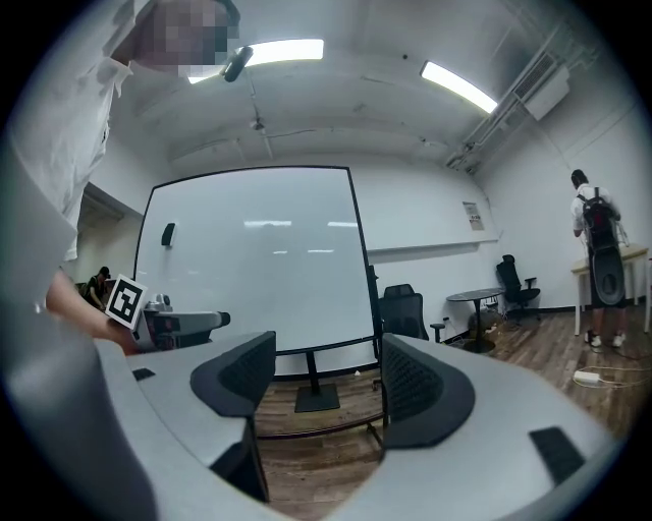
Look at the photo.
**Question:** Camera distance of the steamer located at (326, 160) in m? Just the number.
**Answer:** Not visible.

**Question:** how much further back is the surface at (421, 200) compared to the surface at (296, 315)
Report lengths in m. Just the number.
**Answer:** 1.479

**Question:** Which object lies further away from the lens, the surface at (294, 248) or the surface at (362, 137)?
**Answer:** surface at (362, 137)

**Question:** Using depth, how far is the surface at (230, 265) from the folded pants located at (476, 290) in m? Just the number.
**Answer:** Folded pants not visible.

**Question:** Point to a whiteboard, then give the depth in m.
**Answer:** (255, 266), 0.606 metres

